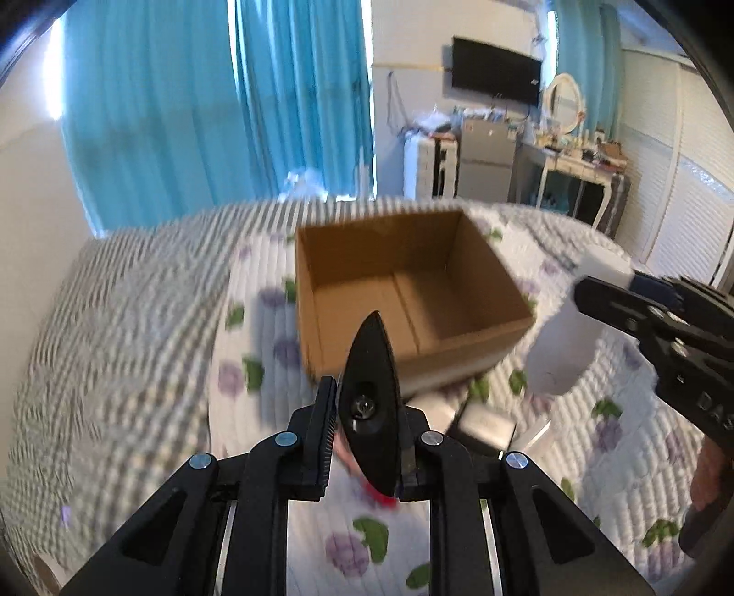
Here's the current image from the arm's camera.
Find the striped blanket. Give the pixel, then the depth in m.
x=115, y=321, 0.29 metres
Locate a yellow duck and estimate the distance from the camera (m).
Can't see any yellow duck.
